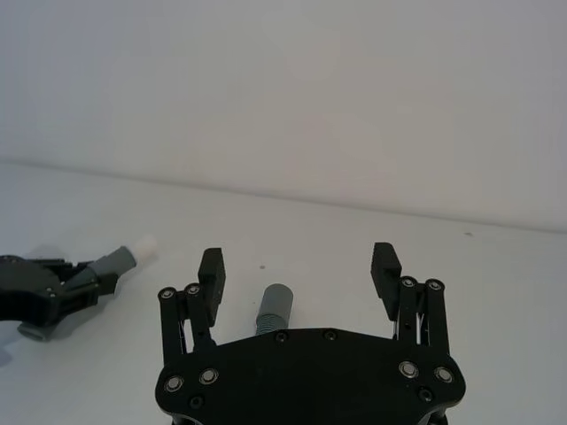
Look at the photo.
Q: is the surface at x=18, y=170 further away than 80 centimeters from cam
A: No
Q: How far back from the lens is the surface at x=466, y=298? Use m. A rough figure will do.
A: 0.37 meters
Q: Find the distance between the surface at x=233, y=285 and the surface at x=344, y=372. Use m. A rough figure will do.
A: 0.28 meters
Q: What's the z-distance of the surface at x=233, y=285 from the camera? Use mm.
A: 377 millimeters
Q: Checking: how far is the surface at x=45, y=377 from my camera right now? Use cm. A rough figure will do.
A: 29 centimeters
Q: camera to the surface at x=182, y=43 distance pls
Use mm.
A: 440 millimeters
